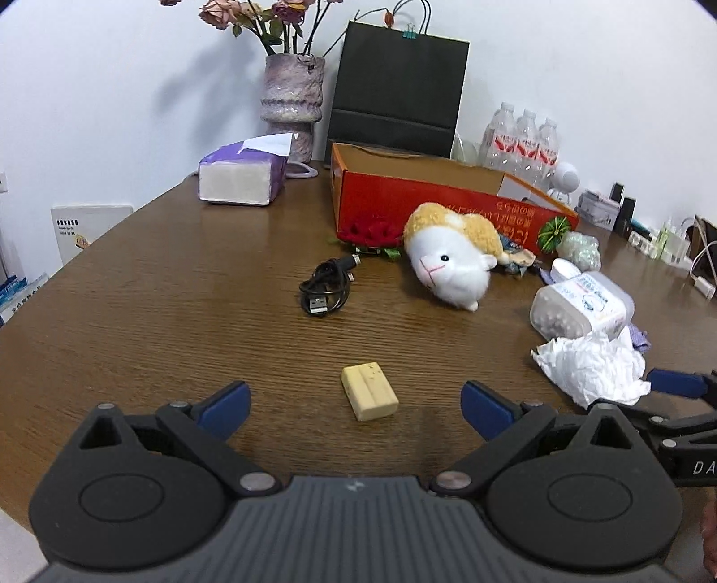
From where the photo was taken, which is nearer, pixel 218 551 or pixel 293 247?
pixel 218 551

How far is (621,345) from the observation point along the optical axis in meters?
0.18

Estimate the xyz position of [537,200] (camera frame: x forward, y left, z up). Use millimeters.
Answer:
(470, -293, 165)

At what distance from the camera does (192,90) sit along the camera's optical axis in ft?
2.10

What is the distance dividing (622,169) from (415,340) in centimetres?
97.2

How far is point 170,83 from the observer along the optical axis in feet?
2.04

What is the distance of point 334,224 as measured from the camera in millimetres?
390

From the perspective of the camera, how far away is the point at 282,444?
0.495 ft

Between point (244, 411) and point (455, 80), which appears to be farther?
point (455, 80)

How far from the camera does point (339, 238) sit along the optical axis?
32.3 centimetres

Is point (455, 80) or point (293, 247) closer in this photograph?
point (293, 247)

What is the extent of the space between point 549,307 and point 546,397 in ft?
0.26

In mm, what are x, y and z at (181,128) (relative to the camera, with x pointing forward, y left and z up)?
(691, 452, 446)

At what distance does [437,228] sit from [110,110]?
96.9 centimetres

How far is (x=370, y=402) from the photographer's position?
0.17 m

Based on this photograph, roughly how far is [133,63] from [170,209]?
647mm

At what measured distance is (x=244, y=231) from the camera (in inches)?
13.53

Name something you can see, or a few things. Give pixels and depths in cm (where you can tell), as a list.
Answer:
- clear cotton-swab tub [580,306]
- plush hamster [452,256]: 25.1 cm
- crumpled tissue [592,363]: 17.8 cm
- purple tissue pack [241,175]: 38.6 cm
- red cardboard box [403,197]: 34.3 cm
- black paper bag [399,104]: 58.2 cm
